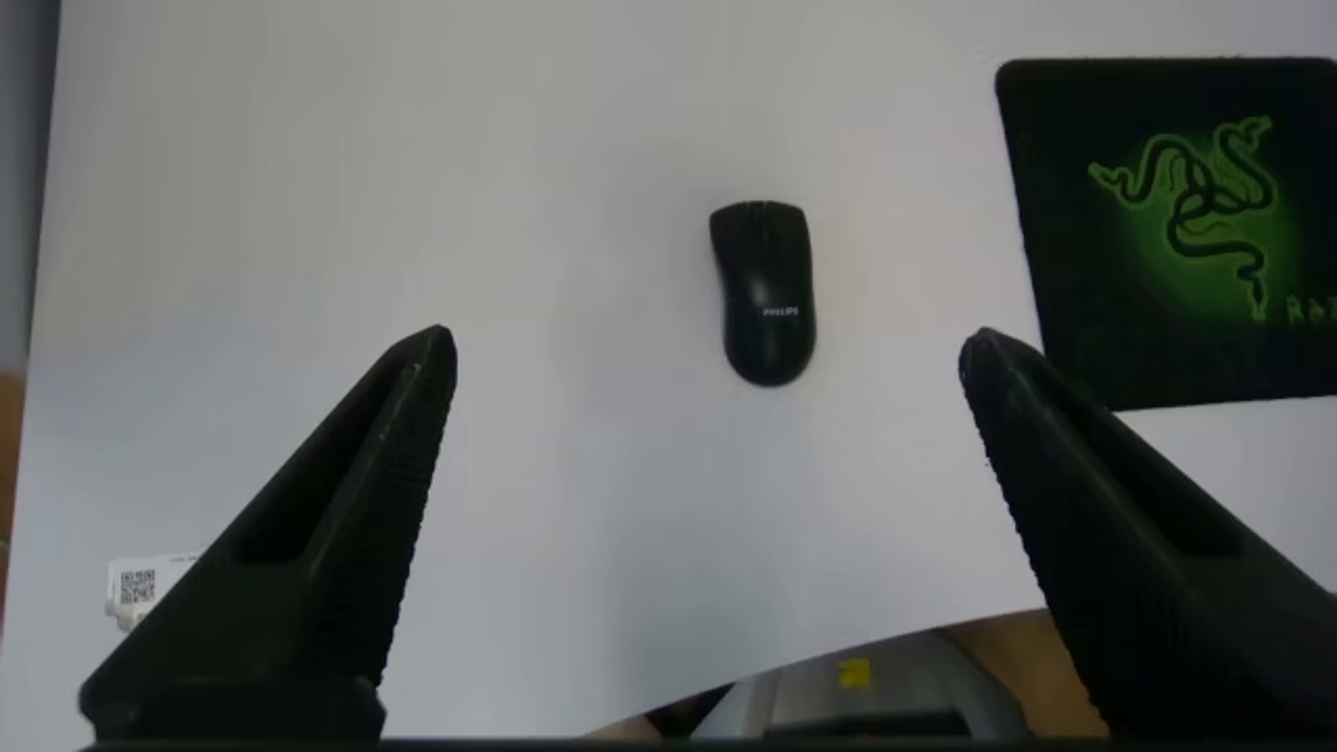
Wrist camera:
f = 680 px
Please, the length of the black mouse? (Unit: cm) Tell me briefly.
close to 10.9 cm

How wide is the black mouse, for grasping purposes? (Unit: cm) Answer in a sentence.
It's about 4.8 cm across.

